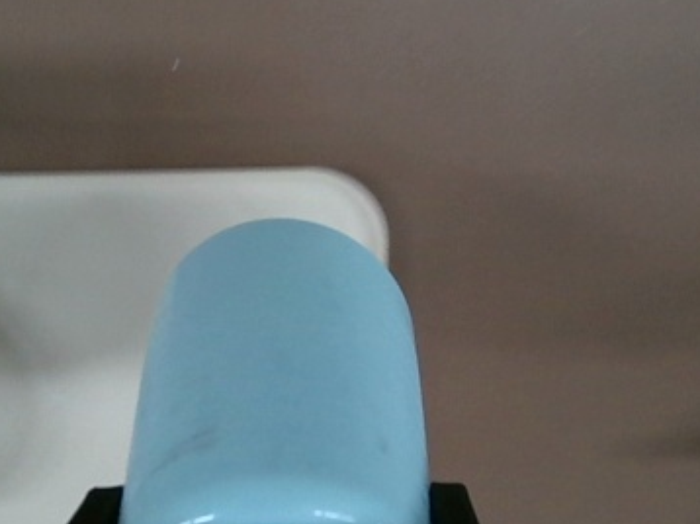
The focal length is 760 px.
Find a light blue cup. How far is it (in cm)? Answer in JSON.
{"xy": [276, 438], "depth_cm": 12.8}
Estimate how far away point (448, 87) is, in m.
0.32
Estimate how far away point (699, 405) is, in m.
0.38
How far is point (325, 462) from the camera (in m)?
0.12
